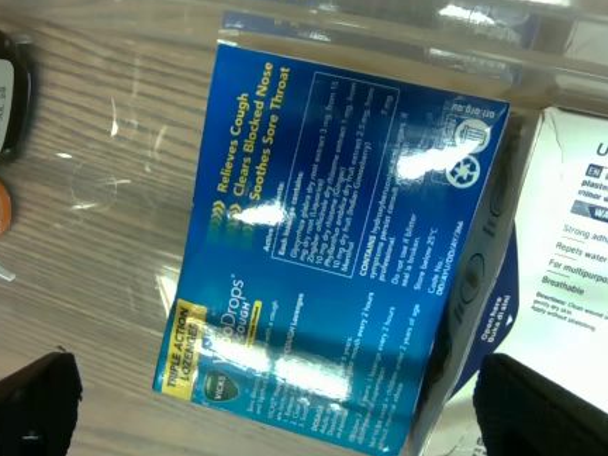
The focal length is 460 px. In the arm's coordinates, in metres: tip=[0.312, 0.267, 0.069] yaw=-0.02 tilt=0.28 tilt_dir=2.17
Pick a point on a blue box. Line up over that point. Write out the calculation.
Blue box: at (348, 152)
Going straight down, the gripper lands at: (294, 300)
Error right in the image ~ 0.014 m
Error up in the image ~ 0.044 m
Image right, in the arm's axes = (cos(yaw), sin(yaw)) = (cos(-0.02), sin(-0.02)) = (1.000, -0.020)
Image up, in the arm's axes = (-sin(yaw), cos(yaw)) = (0.020, 1.000)
Move = error right * image right + error up * image up = 0.014 * (1.000, -0.020) + 0.044 * (0.020, 1.000) = (0.015, 0.044) m
Goal = tip + move = (0.312, 0.267) + (0.015, 0.044) = (0.327, 0.311) m
Length of the move = sqrt(0.015**2 + 0.044**2) = 0.046 m
Lined up before the move (within 0.02 m)? 0.046 >= 0.02, so no
